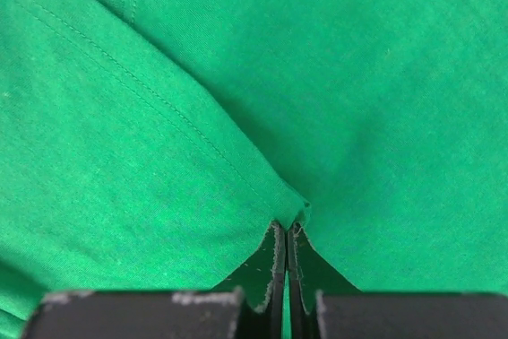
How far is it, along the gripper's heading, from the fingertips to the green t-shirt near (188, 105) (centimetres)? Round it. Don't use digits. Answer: four centimetres
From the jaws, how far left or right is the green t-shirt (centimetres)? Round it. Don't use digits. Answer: four centimetres to the left
